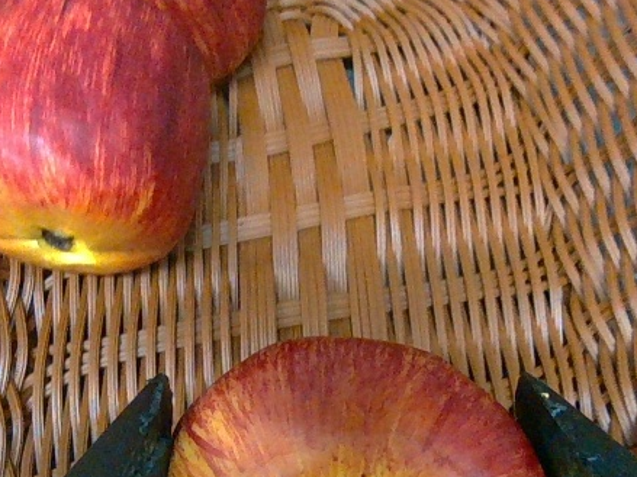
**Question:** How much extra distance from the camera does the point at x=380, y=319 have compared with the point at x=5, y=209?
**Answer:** 4.9cm

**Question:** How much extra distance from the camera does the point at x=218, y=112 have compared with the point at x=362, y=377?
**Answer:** 11.3cm

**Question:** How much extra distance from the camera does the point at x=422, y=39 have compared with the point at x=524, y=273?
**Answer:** 3.0cm

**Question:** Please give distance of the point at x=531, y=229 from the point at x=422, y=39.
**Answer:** 7.9cm

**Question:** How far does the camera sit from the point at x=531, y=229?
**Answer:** 19.0cm

